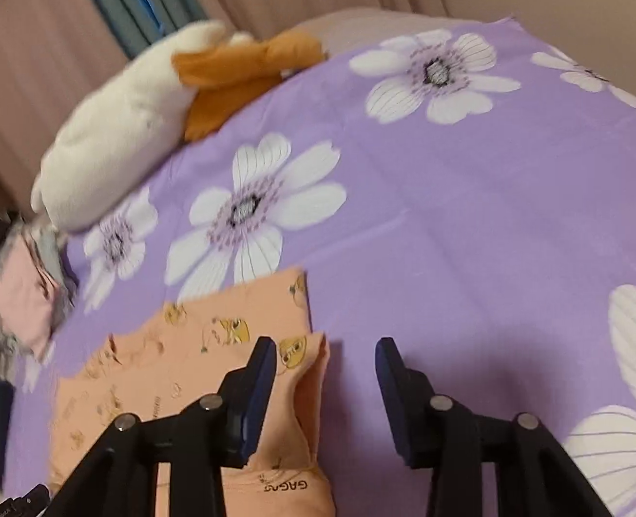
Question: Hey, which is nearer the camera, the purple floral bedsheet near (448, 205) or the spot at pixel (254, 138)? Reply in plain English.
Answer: The purple floral bedsheet near (448, 205) is closer.

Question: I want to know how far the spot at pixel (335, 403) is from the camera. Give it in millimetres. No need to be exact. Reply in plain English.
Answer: It's 154 millimetres away.

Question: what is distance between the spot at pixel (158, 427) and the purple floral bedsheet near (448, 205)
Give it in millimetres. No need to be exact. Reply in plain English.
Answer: approx 222 millimetres

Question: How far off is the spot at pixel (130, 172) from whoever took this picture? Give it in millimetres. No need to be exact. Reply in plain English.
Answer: 413 millimetres from the camera.

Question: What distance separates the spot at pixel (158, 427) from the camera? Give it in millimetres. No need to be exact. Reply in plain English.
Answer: The depth is 70 millimetres.

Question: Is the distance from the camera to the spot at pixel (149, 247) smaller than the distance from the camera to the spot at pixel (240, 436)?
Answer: no

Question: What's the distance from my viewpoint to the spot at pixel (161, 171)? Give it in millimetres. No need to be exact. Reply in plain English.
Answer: Somewhere near 429 millimetres.

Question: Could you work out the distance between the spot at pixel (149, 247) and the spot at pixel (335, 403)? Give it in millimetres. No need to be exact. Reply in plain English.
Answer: They're about 366 millimetres apart.

